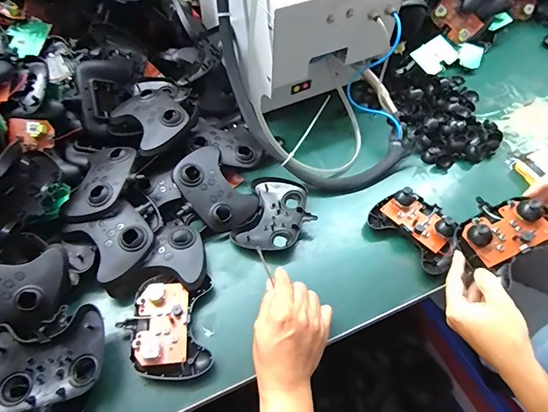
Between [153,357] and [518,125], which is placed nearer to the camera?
[153,357]

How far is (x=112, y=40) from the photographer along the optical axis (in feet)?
1.895

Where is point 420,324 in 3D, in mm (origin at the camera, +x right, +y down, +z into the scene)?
(318, 258, 810)

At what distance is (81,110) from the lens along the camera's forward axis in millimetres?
529

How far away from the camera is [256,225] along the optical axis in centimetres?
52.2

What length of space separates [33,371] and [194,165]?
29.3 centimetres

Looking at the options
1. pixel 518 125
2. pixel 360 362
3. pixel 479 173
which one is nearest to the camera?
pixel 479 173

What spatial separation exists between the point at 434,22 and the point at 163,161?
60.1 cm

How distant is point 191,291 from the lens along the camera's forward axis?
440mm

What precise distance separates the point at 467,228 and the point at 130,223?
412 millimetres

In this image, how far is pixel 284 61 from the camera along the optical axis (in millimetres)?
528

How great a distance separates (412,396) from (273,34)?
2.332ft

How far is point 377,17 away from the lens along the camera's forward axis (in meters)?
0.534

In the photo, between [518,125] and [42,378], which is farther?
[518,125]

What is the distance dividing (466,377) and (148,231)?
69.6 cm

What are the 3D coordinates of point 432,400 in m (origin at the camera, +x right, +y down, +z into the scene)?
(0.319, 0.390, 0.746)

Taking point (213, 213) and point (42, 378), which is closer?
point (42, 378)

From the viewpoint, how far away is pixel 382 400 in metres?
0.759

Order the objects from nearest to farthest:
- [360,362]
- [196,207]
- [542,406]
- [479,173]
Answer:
[542,406] → [196,207] → [479,173] → [360,362]

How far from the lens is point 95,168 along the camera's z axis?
49.0cm

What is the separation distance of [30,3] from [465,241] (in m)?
0.712

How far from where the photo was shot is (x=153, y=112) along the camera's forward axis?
0.523 meters

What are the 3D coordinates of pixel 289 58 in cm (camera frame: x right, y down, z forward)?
(2.2, -20.9, 52.9)
